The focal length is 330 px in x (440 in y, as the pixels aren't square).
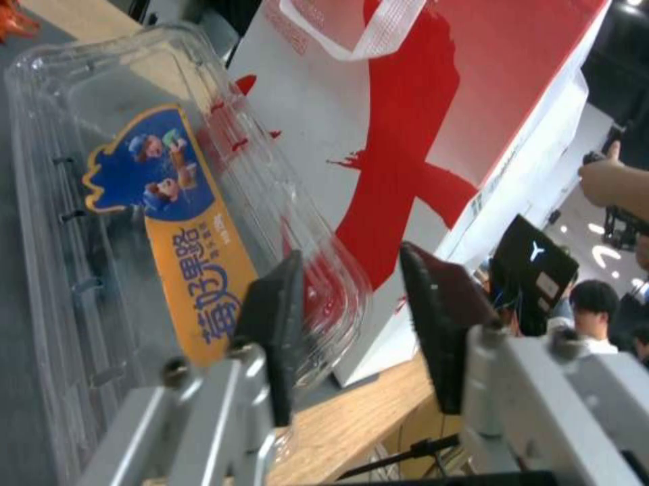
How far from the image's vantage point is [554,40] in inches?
7.94

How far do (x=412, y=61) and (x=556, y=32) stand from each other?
8.7cm

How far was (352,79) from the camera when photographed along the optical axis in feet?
0.865

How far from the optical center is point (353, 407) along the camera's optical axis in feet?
0.850

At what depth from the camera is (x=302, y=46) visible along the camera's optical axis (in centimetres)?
29.8

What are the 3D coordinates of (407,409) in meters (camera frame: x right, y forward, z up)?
(0.079, 0.314, -0.118)

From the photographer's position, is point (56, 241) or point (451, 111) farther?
point (451, 111)

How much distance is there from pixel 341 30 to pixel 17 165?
22.5 centimetres

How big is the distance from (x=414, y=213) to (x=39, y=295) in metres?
0.221

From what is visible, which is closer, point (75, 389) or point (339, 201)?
point (75, 389)

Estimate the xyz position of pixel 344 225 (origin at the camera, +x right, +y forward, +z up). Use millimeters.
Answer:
(16, 271, 13)

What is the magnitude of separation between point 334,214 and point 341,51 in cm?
9.7

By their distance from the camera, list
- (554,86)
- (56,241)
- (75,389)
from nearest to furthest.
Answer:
1. (75,389)
2. (56,241)
3. (554,86)

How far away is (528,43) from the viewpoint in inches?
8.14

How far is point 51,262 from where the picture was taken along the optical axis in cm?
16.0

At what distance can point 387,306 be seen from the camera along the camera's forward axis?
24.9cm

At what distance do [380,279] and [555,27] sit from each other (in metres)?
0.165

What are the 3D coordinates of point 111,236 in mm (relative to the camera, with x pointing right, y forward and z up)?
(-123, 188, 4)

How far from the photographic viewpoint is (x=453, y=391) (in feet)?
0.283

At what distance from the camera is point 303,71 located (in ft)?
0.963

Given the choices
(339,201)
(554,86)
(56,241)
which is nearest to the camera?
(56,241)

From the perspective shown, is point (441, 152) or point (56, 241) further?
point (441, 152)

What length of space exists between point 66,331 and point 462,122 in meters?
0.244
